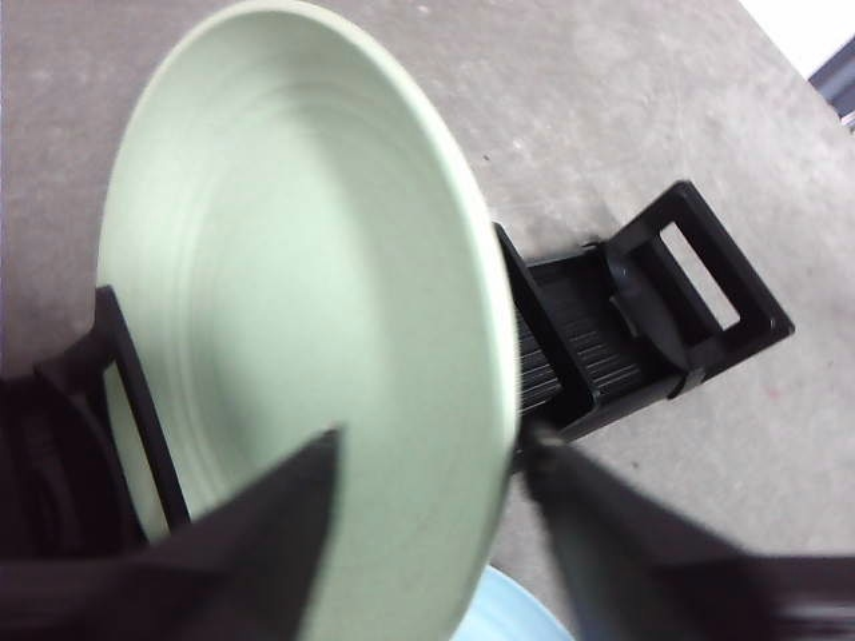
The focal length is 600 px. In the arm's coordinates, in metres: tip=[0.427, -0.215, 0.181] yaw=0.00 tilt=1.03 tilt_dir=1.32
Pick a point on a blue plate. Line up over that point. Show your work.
Blue plate: pixel (505, 613)
Going straight down, the gripper lands at: (364, 521)
Gap right in the picture ≈ 0.096 m
Gap up in the picture ≈ -0.002 m
Picture right, in the arm's axes = (cos(yaw), sin(yaw)) = (cos(0.00), sin(0.00)) = (1.000, 0.000)
Picture up, in the arm's axes = (-sin(yaw), cos(yaw)) = (0.000, 1.000)
Move = gap right × picture right + gap up × picture up = 0.096 × (1.000, 0.000) + (-0.002) × (0.000, 1.000) = (0.096, -0.002) m
Target = tip + move = (0.427, -0.215) + (0.096, -0.002) = (0.523, -0.217) m
Distance to move = √(0.096² + (-0.002)²) = 0.096 m
Lined up before the move (within 0.02 m)? 0.096 ≥ 0.02, so no
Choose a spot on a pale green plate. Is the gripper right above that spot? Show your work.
Pale green plate: pixel (301, 261)
Going straight down, the gripper lands at: (364, 521)
Gap right in the picture ≈ -0.031 m
Gap up in the picture ≈ 0.078 m
Picture right, in the arm's axes = (cos(yaw), sin(yaw)) = (cos(0.00), sin(0.00)) = (1.000, 0.000)
Picture up, in the arm's axes = (-sin(yaw), cos(yaw)) = (0.000, 1.000)
Move = gap right × picture right + gap up × picture up = -0.031 × (1.000, 0.000) + 0.078 × (0.000, 1.000) = (-0.031, 0.078) m
Target = tip + move = (0.427, -0.215) + (-0.031, 0.078) = (0.396, -0.137) m
Distance to move = √((-0.031)² + 0.078²) = 0.084 m
Lined up (within 0.02 m)? 0.084 ≥ 0.02, so no
